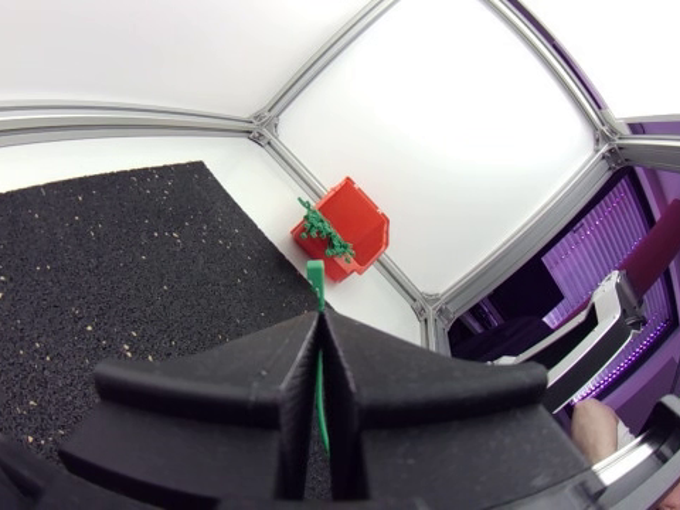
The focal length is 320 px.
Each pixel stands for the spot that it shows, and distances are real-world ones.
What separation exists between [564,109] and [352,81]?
60.2cm

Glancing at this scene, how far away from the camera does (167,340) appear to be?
251 mm

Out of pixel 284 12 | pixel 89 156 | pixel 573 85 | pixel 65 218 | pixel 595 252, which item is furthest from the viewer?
pixel 595 252

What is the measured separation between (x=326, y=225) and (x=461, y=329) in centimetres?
111.3

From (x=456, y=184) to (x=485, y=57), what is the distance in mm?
360

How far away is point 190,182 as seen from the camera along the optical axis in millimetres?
432

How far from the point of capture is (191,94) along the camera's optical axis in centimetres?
50.3

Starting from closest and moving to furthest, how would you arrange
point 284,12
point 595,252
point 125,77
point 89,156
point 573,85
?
1. point 89,156
2. point 125,77
3. point 284,12
4. point 573,85
5. point 595,252

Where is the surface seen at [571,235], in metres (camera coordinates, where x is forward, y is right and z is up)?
(2.196, 1.956, 0.119)

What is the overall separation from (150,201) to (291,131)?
1.870 feet

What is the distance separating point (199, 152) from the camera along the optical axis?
533mm

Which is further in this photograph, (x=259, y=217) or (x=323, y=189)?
(x=323, y=189)

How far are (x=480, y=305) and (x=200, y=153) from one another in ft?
6.17

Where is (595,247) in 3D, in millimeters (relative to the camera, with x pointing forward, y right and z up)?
(2180, 2265, 16)

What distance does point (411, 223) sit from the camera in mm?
841

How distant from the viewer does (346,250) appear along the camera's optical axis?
47.6 cm

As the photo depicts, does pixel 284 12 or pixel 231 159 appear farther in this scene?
pixel 231 159

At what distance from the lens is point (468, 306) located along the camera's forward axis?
845 mm

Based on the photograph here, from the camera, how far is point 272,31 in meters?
0.51

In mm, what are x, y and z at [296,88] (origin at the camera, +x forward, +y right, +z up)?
(758, -110, 436)

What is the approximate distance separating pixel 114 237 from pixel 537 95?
0.95 meters

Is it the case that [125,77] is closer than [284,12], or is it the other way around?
[125,77]

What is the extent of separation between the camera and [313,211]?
0.51 meters
